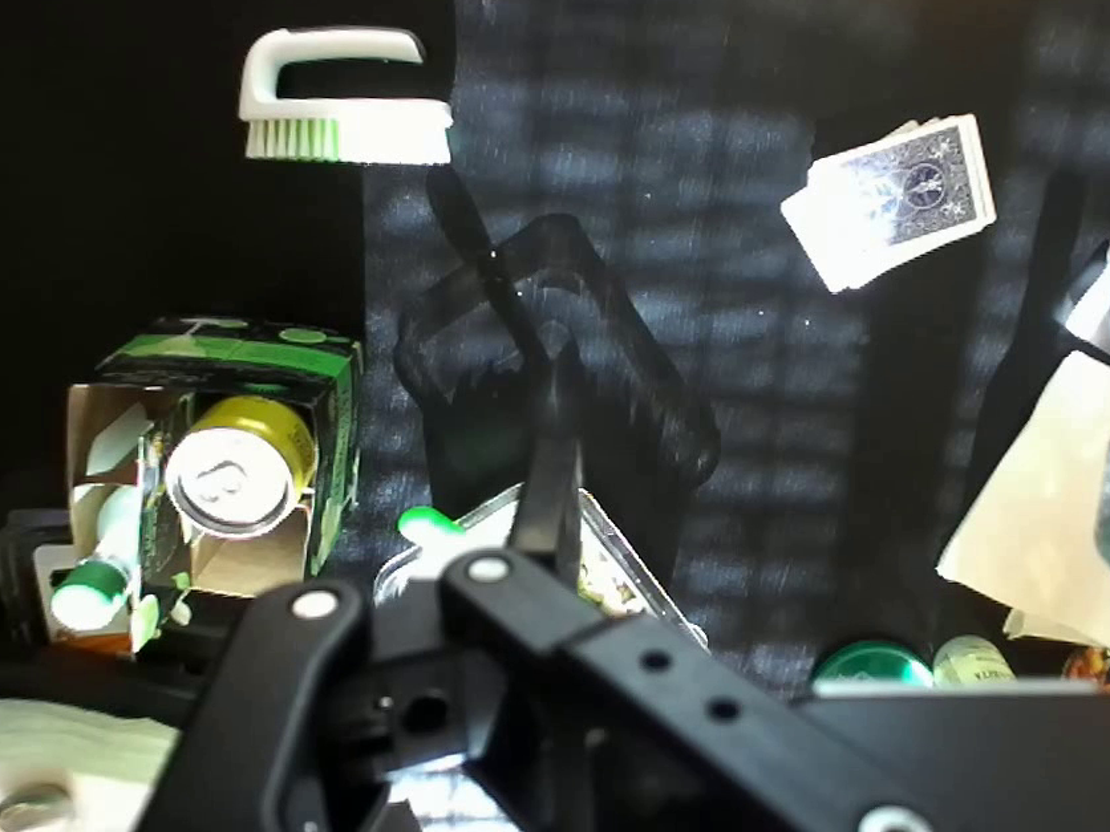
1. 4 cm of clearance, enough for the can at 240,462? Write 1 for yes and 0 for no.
0
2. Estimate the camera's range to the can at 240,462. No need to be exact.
43 cm.
